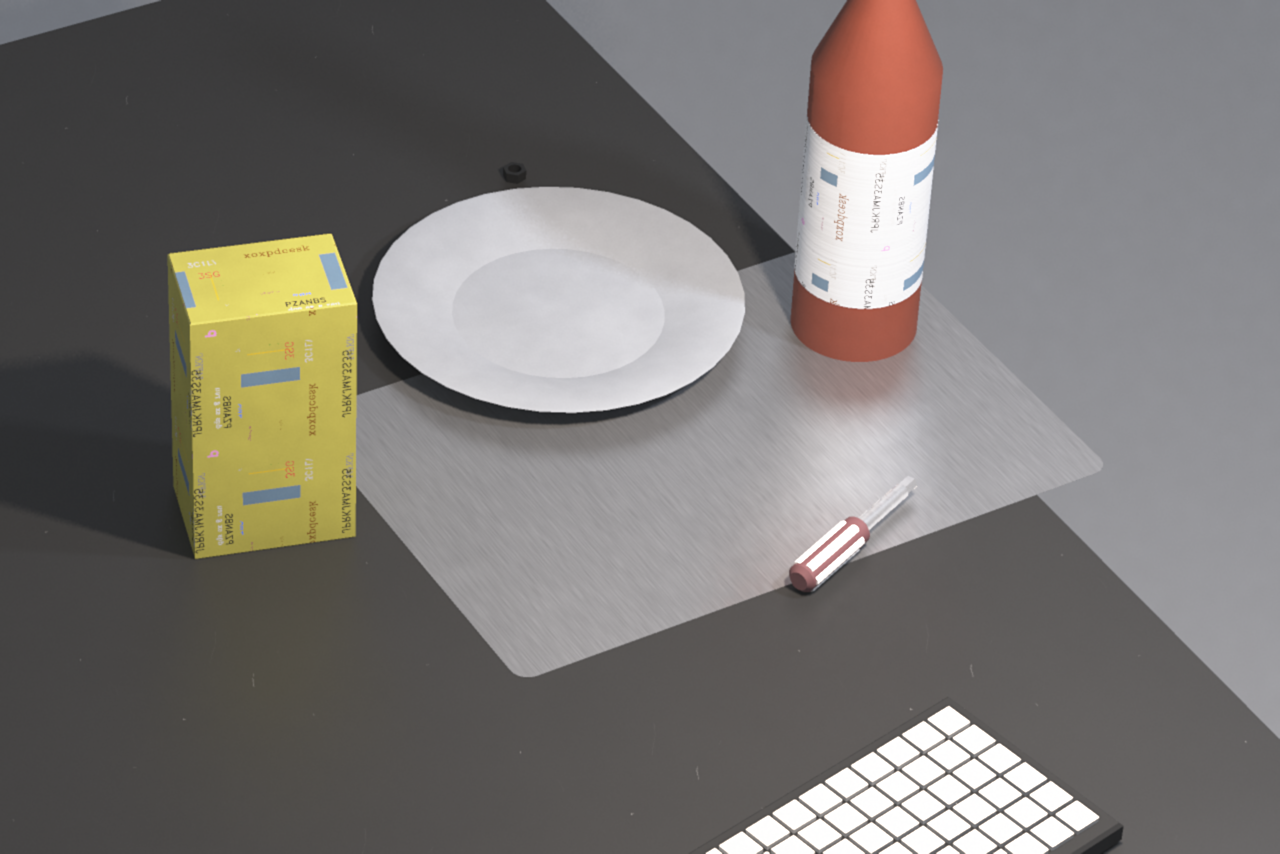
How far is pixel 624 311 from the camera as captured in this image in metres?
2.754

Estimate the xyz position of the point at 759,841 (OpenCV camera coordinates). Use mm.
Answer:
(62, 214, 2388)

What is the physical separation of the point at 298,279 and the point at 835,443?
356 mm

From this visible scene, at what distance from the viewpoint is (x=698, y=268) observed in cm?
277.7

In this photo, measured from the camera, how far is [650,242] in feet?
9.179

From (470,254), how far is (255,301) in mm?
324

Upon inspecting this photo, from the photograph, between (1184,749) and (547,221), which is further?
(547,221)

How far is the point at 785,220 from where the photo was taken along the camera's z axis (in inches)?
154.06

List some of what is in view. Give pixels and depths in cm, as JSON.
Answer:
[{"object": "plate", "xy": [558, 299], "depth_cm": 276.1}, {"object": "nut", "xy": [514, 172], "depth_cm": 286.6}]

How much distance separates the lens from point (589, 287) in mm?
2771

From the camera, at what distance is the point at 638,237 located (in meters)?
2.802

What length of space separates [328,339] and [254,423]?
2.59 inches

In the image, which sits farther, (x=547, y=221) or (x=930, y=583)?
(x=547, y=221)

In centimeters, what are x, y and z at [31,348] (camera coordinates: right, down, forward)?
(-35.7, -4.6, 270.9)

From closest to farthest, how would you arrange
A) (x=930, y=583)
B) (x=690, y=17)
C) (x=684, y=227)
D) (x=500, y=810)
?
(x=500, y=810)
(x=930, y=583)
(x=684, y=227)
(x=690, y=17)

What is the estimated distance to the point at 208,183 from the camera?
2844 millimetres

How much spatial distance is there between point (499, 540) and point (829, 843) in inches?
12.17

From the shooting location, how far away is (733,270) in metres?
2.771
